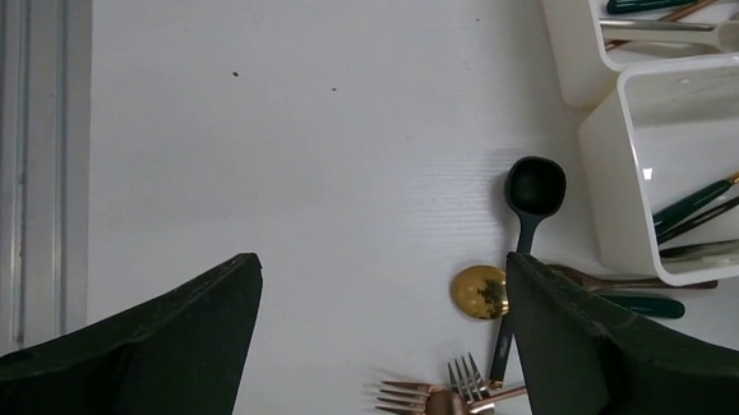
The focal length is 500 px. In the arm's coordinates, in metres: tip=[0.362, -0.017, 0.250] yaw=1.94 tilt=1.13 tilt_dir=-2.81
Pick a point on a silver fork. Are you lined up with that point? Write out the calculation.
Silver fork: at (467, 381)
Where the gripper would land, going straight down: (368, 303)
Offset right in the picture ~ 0.074 m
Offset up in the picture ~ -0.058 m
Picture right, in the arm's axes = (cos(yaw), sin(yaw)) = (cos(1.94), sin(1.94)) = (-0.361, 0.933)
Picture up, in the arm's axes = (-sin(yaw), cos(yaw)) = (-0.933, -0.361)
Move = offset right * picture right + offset up * picture up = 0.074 * (-0.361, 0.933) + (-0.058) * (-0.933, -0.361) = (0.027, 0.090) m
Target = tip + move = (0.362, -0.017) + (0.027, 0.090) = (0.389, 0.073) m
Distance to move = sqrt(0.027**2 + 0.090**2) = 0.094 m
Lined up (within 0.02 m)? 0.094 >= 0.02, so no
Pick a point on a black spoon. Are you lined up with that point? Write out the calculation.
Black spoon: at (536, 181)
Where the gripper would land, going straight down: (368, 303)
Offset right in the picture ~ 0.129 m
Offset up in the picture ~ 0.090 m
Picture right, in the arm's axes = (cos(yaw), sin(yaw)) = (cos(1.94), sin(1.94)) = (-0.361, 0.933)
Picture up, in the arm's axes = (-sin(yaw), cos(yaw)) = (-0.933, -0.361)
Move = offset right * picture right + offset up * picture up = 0.129 * (-0.361, 0.933) + 0.090 * (-0.933, -0.361) = (-0.131, 0.088) m
Target = tip + move = (0.362, -0.017) + (-0.131, 0.088) = (0.231, 0.071) m
Distance to move = sqrt((-0.131)**2 + 0.088**2) = 0.158 m
Lined up (within 0.02 m)? 0.158 >= 0.02, so no
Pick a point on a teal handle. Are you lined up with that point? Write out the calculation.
Teal handle: at (634, 3)
Where the gripper would land, going straight down: (368, 303)
Offset right in the picture ~ 0.228 m
Offset up in the picture ~ 0.251 m
Picture right, in the arm's axes = (cos(yaw), sin(yaw)) = (cos(1.94), sin(1.94)) = (-0.361, 0.933)
Picture up, in the arm's axes = (-sin(yaw), cos(yaw)) = (-0.933, -0.361)
Move = offset right * picture right + offset up * picture up = 0.228 * (-0.361, 0.933) + 0.251 * (-0.933, -0.361) = (-0.316, 0.122) m
Target = tip + move = (0.362, -0.017) + (-0.316, 0.122) = (0.046, 0.105) m
Distance to move = sqrt((-0.316)**2 + 0.122**2) = 0.339 m
Lined up (within 0.02 m)? 0.339 >= 0.02, so no
